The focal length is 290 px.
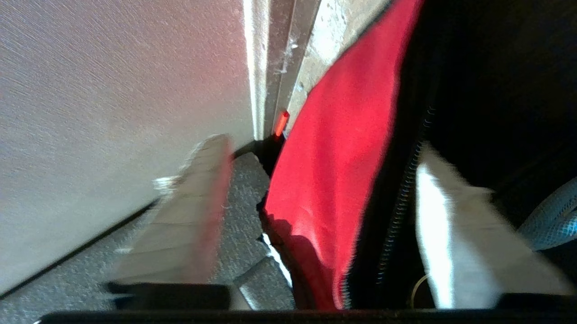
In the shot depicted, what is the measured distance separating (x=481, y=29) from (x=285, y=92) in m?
0.351

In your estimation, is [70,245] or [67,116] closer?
[67,116]

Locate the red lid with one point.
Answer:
[342, 135]

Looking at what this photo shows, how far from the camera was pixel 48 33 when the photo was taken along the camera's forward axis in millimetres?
163

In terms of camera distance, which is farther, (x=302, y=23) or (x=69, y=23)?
(x=302, y=23)

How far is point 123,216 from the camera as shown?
65.8 centimetres

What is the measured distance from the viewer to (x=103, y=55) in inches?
7.92

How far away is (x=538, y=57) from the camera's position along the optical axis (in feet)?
0.476

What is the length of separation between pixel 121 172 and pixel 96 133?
144 mm

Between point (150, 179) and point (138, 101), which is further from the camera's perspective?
point (150, 179)

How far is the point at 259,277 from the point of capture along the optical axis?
2.365 ft

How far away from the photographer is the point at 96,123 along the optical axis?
268 mm

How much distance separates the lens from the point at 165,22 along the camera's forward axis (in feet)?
0.687

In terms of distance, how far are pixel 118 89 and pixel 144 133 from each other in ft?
0.368

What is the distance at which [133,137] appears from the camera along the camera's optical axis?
0.337m

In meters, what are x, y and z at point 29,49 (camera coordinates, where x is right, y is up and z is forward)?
(-0.152, 0.066, 0.165)

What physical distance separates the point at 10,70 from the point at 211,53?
0.152 m

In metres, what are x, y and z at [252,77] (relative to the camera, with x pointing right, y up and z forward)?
(-0.051, 0.113, 0.377)
